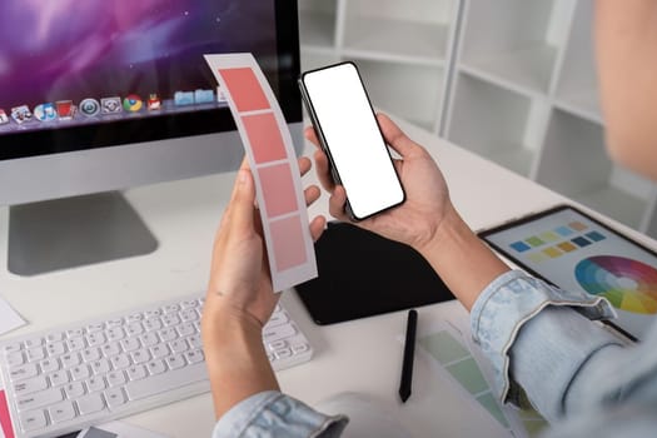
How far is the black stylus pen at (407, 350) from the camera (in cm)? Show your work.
Edges: (414, 309), (404, 403)
True size across the line of sight ≈ 9.2 cm
Apparent size = √((414 - 404)² + (403 - 309)²) = 95 px
Focal length ≈ 660 px
Depth = focal length × true size / apparent size = 660 × 9.2 / 95 = 63.9 cm
